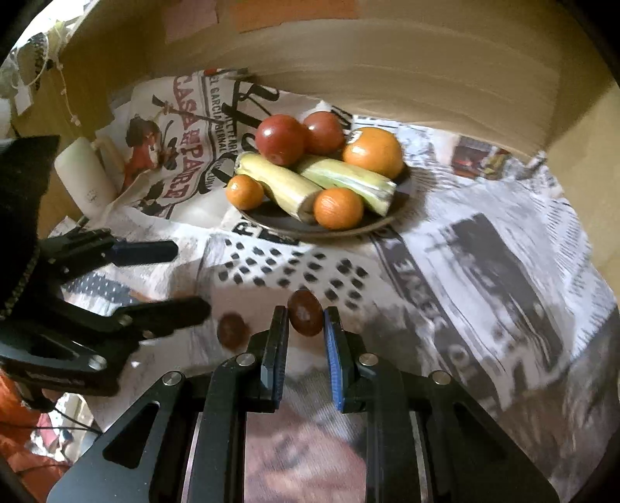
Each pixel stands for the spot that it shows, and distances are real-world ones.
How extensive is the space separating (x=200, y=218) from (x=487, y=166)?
41.2cm

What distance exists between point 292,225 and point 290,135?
8.1 cm

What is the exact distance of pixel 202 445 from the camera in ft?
0.136

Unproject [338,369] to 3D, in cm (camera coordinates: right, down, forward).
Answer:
(1.2, 3.9, 7.5)

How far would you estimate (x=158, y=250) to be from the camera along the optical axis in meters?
0.157

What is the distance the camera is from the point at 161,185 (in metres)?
0.307

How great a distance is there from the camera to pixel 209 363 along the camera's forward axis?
13.9 cm

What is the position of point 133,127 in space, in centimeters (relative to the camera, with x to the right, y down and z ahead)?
(-30.1, -22.8, 29.7)

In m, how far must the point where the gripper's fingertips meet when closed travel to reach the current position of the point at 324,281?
0.051

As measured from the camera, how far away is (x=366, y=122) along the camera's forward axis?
1.058 ft

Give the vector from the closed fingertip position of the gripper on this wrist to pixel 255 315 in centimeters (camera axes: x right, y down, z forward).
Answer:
(-3.5, 0.5, 3.2)

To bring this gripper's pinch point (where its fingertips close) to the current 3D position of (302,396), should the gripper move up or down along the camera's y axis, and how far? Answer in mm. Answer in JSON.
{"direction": "down", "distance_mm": 44}

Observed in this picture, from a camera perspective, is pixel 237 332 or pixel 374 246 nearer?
pixel 237 332

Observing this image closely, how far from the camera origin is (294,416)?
112mm

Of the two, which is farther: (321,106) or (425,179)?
(321,106)

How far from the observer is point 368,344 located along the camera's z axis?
0.451 ft

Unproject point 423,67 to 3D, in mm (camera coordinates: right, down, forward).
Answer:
(168, -265, 223)

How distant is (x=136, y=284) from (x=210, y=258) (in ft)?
0.266

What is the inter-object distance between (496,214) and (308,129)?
226 mm

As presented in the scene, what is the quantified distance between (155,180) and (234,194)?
0.748ft

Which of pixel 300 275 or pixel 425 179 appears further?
pixel 425 179

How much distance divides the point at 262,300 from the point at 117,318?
103 mm

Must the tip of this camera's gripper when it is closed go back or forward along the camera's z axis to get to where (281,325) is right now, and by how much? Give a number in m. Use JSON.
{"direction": "back", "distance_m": 0.028}

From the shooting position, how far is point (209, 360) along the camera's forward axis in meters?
0.141

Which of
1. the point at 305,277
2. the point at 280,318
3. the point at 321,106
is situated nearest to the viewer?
the point at 280,318

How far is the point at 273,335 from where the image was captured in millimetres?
93

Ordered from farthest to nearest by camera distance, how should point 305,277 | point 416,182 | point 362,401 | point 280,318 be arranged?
point 416,182 > point 305,277 > point 280,318 > point 362,401
